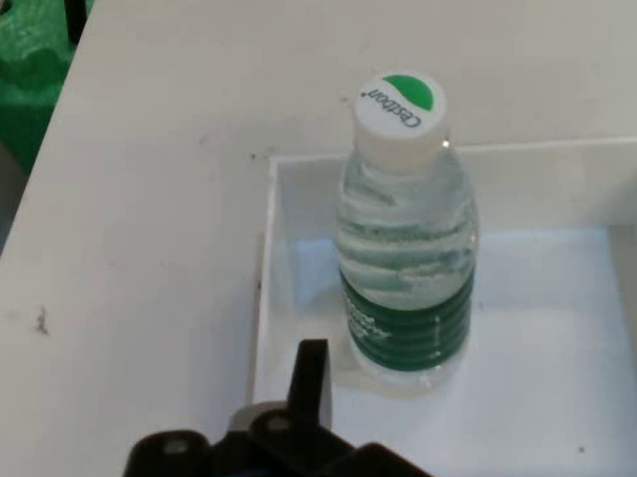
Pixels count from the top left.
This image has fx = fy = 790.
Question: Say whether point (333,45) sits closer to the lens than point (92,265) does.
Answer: no

